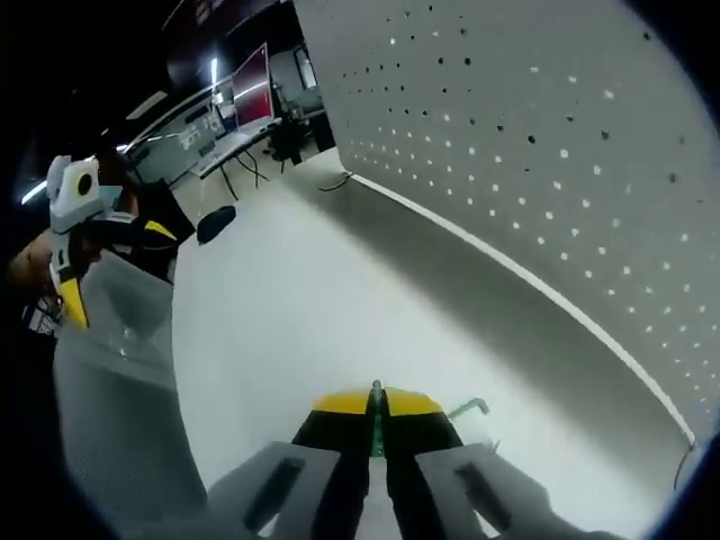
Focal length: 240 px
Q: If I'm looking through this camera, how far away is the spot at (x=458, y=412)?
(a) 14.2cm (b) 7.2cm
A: a
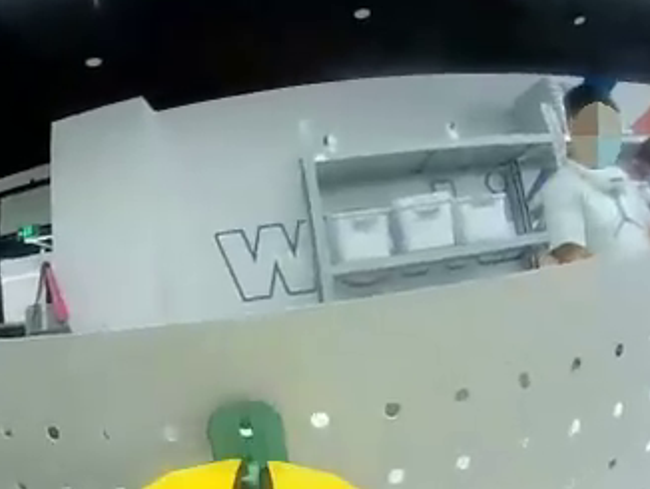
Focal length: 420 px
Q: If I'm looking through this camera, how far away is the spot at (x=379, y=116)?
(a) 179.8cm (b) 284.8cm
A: b
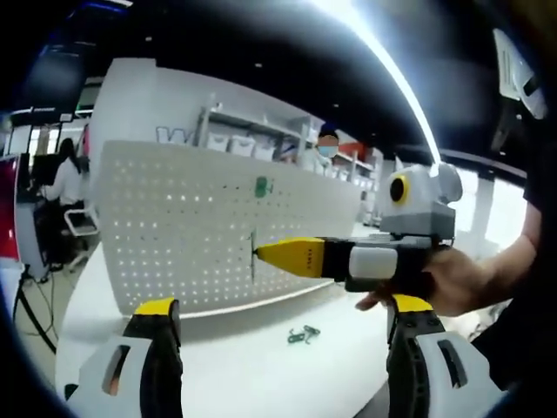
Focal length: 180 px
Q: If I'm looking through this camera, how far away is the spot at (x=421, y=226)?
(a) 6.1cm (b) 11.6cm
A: b
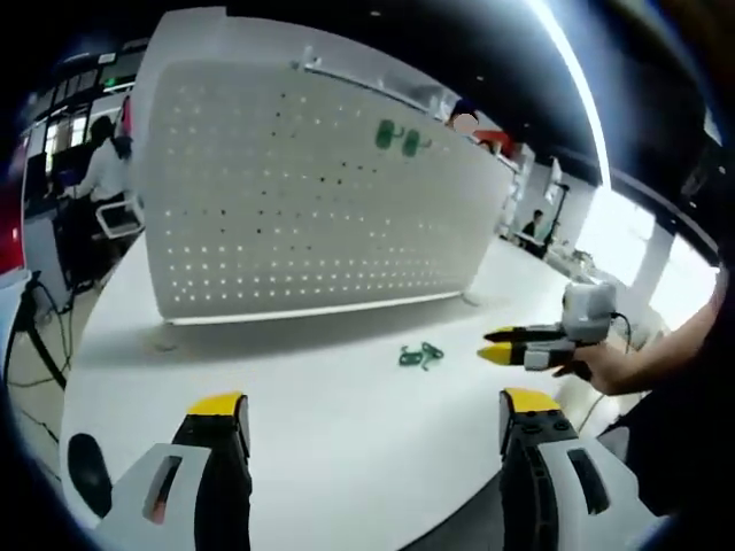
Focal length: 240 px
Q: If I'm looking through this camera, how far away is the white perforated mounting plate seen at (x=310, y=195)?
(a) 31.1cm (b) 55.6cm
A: a
